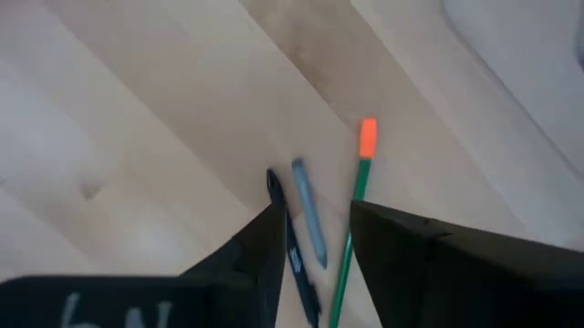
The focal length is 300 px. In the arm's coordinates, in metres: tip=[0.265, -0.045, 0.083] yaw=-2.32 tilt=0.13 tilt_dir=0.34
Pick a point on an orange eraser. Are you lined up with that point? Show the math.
Orange eraser: pixel (368, 138)
Going straight down, the gripper lands at: (323, 147)
Gap right in the image ≈ 0.029 m
Gap up in the image ≈ 0.008 m
Image right, in the arm's axes = (cos(yaw), sin(yaw)) = (cos(-2.32), sin(-2.32)) = (-0.681, -0.732)
Image up, in the arm's axes = (-sin(yaw), cos(yaw)) = (0.732, -0.681)
Move = gap right · image right + gap up · image up = 0.029 · (-0.681, -0.732) + 0.008 · (0.732, -0.681) = (-0.014, -0.027) m
New position = tip + move = (0.265, -0.045) + (-0.014, -0.027) = (0.251, -0.072) m
Length of the move = √((-0.014)² + (-0.027)²) = 0.030 m
Lined up (within 0.02 m)? 0.030 ≥ 0.02, so no
